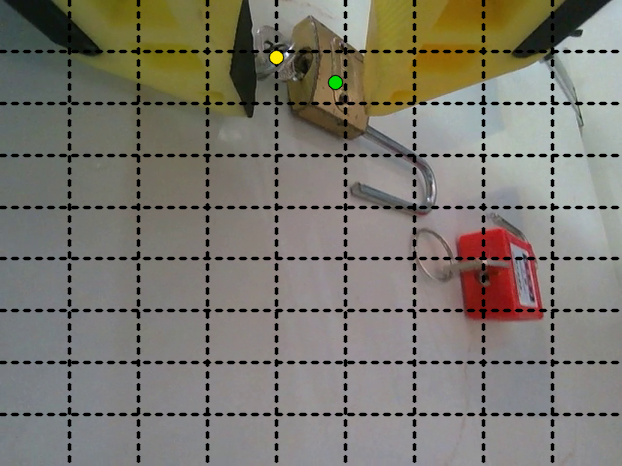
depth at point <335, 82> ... 113 mm
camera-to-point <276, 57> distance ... 105 mm
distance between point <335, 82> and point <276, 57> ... 19 mm
